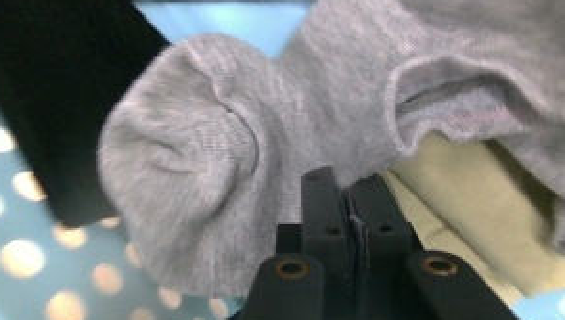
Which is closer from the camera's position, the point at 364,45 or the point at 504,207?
the point at 364,45

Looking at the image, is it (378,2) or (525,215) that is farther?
(525,215)

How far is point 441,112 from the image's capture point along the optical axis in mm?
93

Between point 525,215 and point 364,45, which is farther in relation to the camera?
point 525,215

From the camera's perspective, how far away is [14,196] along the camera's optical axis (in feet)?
0.330

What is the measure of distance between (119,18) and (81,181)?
0.057 meters

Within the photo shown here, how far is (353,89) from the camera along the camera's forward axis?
0.102m

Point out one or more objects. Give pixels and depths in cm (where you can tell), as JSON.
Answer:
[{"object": "fabric", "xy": [345, 179], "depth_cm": 10.2}, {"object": "pale yellow cloth", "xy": [474, 221], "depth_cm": 12.5}, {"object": "grey sock", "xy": [357, 119]}]

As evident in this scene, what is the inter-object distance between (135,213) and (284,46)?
0.069 meters

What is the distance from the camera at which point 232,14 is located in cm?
14.3

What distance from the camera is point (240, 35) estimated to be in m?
0.144

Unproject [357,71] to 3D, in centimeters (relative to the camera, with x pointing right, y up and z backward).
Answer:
(1.8, 2.1, -10.2)

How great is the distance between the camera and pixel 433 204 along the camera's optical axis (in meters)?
0.128

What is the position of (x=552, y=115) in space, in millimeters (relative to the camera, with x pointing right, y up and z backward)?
(55, 9, -82)

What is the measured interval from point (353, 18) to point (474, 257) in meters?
0.086

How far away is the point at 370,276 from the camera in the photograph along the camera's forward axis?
0.077 m

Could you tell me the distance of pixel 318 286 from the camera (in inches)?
2.57

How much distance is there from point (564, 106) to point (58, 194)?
0.389ft
